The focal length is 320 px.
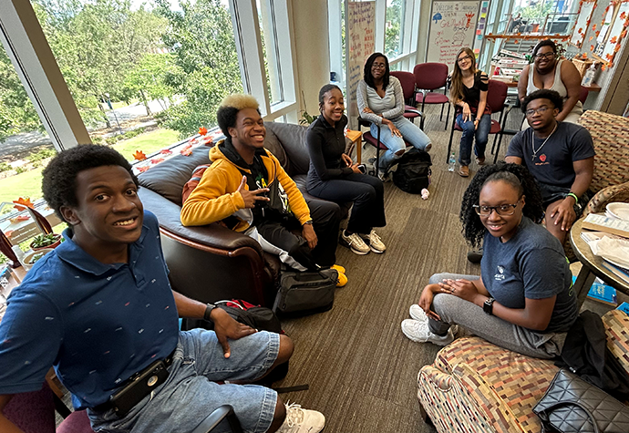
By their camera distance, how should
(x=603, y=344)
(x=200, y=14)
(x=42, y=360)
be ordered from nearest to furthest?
1. (x=42, y=360)
2. (x=603, y=344)
3. (x=200, y=14)

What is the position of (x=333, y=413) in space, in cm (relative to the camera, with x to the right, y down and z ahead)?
(10, 93, 152)

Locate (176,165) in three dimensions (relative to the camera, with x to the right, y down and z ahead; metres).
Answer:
(-0.89, -0.33, 2.22)

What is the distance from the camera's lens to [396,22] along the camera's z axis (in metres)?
6.09

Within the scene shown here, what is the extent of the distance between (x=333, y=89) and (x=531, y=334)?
1.95 m

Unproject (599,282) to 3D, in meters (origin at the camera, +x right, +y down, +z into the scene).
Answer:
(1.82, 0.42, 1.88)

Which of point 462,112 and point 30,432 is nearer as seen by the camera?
point 30,432

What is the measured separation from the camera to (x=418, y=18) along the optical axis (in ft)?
20.2

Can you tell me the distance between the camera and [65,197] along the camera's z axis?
94cm

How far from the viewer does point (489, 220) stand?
3.85ft

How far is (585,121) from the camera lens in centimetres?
223

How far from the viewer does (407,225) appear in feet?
9.40

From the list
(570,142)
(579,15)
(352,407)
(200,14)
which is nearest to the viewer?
(352,407)

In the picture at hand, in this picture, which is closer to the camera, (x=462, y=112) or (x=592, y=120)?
(x=592, y=120)

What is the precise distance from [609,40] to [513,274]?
3.84m

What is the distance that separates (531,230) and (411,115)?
118 inches

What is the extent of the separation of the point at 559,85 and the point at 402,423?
3071 millimetres

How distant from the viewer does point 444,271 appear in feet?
7.58

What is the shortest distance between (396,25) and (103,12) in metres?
5.41

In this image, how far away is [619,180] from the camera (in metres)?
2.05

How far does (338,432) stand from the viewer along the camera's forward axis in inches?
57.0

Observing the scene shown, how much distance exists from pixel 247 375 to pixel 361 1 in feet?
13.2

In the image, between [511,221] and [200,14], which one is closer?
[511,221]
